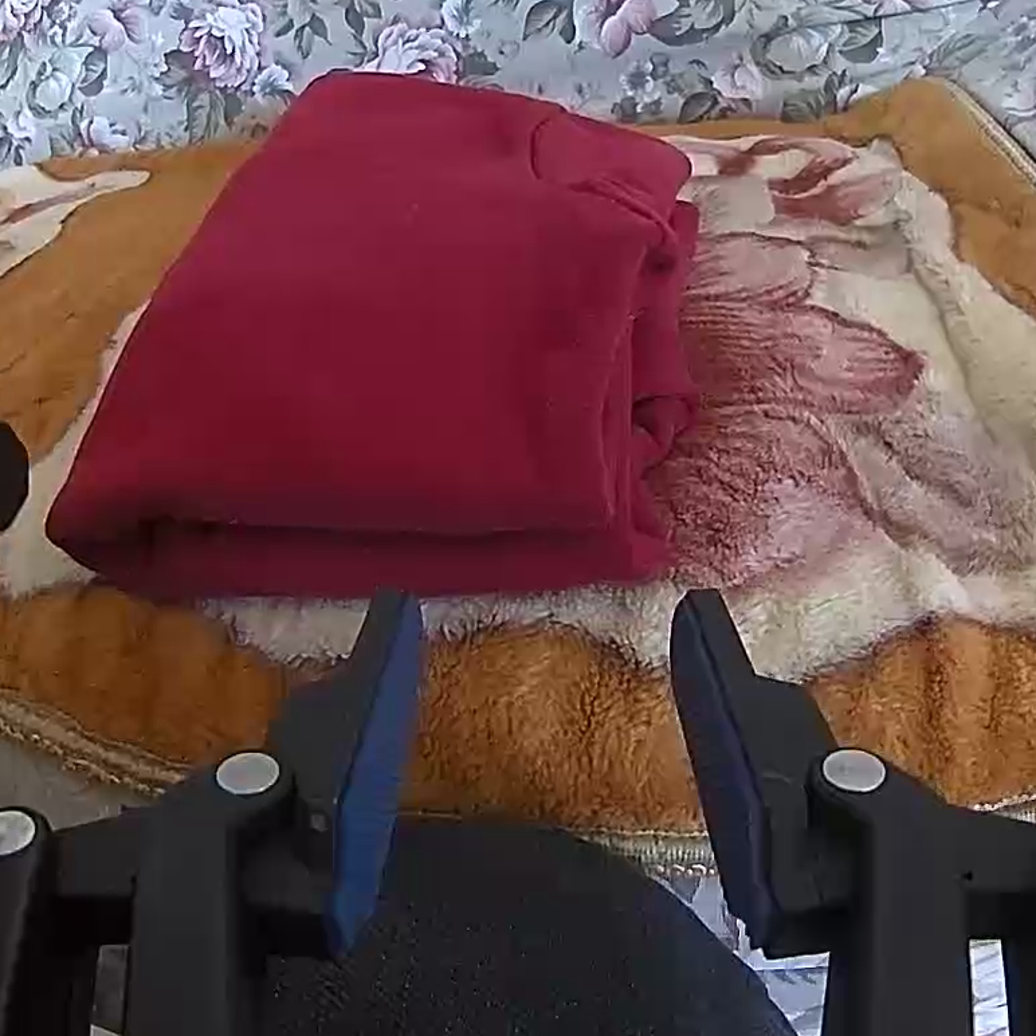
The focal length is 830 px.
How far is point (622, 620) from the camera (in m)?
0.209
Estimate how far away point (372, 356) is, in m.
0.218
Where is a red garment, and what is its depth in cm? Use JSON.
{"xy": [409, 353], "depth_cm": 21.7}
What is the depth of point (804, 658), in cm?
19.5
